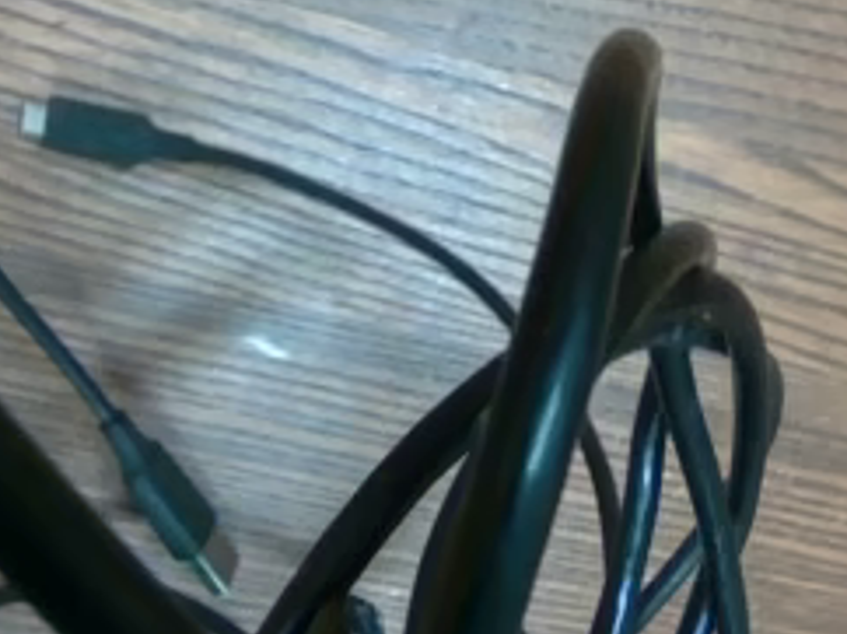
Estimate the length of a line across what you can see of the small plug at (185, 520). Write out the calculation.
Actual size ~ 4.7 cm
Edge pixels: (110, 421), (230, 580)
Size in the image = sqrt((230 - 110)**2 + (580 - 421)**2) = 199 px
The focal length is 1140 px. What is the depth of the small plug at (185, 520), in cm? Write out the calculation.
Distance = focal length * actual size / size in the image = 1140 * 4.7 / 199 = 26.9 cm
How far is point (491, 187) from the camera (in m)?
0.293
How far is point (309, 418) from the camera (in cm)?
27.8
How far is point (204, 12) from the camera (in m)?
0.275
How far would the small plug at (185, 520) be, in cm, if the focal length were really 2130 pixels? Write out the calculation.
Distance = focal length * actual size / size in the image = 2130 * 4.7 / 199 = 50.3 cm
